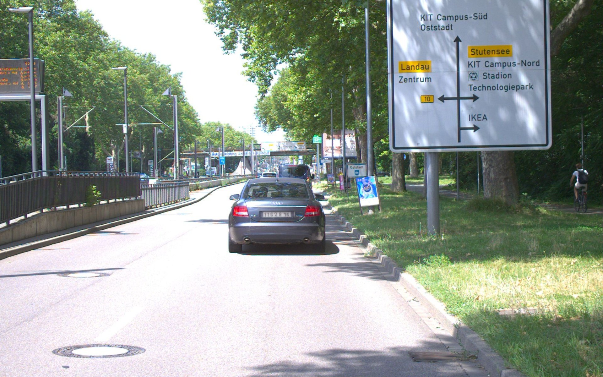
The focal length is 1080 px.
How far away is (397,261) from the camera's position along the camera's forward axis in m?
17.6

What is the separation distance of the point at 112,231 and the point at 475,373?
1989cm

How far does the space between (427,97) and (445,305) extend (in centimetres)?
1066

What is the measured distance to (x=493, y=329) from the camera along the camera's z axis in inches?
365

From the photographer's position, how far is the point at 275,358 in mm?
8906

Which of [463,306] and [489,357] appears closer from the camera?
[489,357]

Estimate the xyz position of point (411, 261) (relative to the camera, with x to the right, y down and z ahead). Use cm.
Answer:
(174, 117, 1665)

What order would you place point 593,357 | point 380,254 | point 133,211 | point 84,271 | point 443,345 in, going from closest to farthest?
point 593,357, point 443,345, point 84,271, point 380,254, point 133,211

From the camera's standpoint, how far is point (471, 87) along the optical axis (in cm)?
2182

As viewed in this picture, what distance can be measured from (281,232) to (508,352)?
10828 millimetres

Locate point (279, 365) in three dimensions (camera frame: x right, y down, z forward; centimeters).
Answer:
(-16, 143, 859)

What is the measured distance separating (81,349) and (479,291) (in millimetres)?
4735

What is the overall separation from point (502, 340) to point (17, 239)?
45.4 feet

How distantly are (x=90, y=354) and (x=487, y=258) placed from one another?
810cm

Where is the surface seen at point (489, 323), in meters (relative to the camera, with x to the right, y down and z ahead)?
(1.71, 1.24, 9.70)

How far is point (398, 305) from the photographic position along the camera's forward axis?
498 inches

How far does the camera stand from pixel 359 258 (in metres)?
19.5

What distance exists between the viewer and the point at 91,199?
28846mm

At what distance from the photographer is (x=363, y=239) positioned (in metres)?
24.7

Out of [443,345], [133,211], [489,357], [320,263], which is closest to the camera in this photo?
[489,357]

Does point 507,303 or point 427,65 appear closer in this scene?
point 507,303

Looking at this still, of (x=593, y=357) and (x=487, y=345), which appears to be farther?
(x=487, y=345)

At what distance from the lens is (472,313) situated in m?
10.5
